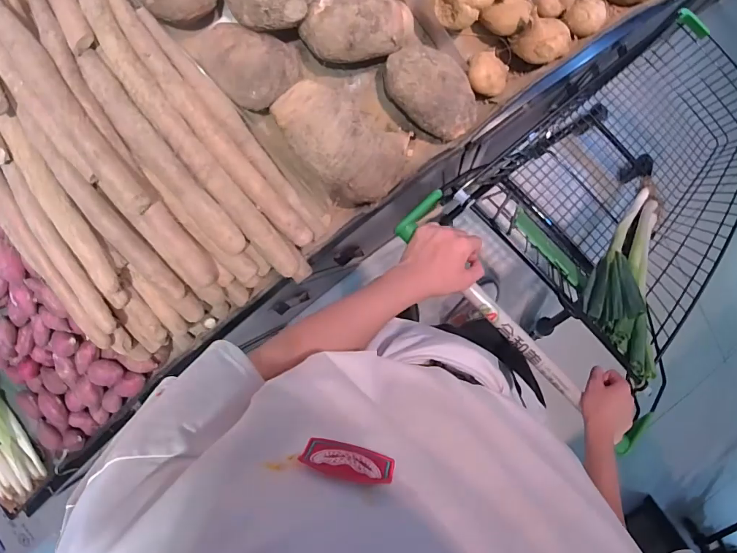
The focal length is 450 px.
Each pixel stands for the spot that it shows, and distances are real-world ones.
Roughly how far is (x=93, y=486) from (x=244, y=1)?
0.535m

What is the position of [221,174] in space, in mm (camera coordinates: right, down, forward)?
(-192, -132, 554)

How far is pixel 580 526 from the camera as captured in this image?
25.8cm

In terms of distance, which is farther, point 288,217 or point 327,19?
point 288,217

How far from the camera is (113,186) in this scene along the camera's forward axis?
46.7 cm

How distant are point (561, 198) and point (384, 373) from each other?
91.1cm

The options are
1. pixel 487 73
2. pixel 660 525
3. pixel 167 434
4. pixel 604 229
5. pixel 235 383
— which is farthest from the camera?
pixel 660 525

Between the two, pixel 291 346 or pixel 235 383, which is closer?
pixel 235 383

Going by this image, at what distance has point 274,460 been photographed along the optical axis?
242mm

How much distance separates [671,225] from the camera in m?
0.962

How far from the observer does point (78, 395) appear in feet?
2.400

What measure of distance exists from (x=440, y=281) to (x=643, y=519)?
1.957m

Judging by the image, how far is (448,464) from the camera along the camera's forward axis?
0.298 m

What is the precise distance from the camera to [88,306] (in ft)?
1.763

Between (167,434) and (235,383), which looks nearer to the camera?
(167,434)

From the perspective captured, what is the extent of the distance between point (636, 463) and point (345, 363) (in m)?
1.724

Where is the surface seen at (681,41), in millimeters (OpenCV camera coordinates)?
(773, -600, 805)

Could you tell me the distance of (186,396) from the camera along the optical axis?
28.7cm

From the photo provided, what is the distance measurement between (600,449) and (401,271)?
1.276ft

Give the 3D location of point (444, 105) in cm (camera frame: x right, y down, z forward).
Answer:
(10.5, -24.0, 59.2)

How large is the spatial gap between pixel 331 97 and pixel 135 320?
434 mm

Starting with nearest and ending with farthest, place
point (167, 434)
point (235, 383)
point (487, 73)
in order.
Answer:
point (167, 434)
point (235, 383)
point (487, 73)

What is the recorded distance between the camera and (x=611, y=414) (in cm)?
58.5
